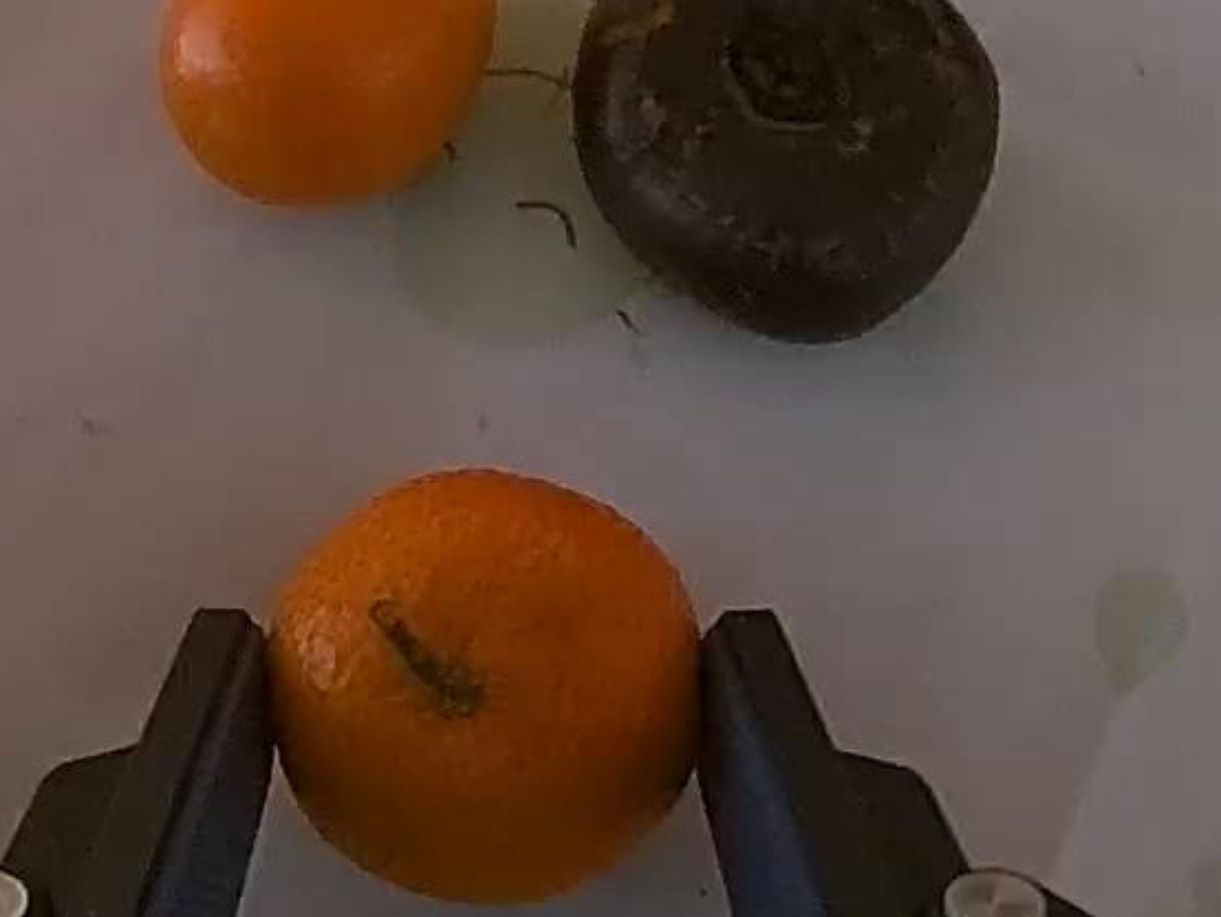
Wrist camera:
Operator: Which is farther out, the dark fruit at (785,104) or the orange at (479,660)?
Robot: dark fruit
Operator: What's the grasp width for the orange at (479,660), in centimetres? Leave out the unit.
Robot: 3.6
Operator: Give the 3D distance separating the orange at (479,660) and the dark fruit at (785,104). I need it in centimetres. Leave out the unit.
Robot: 6.3
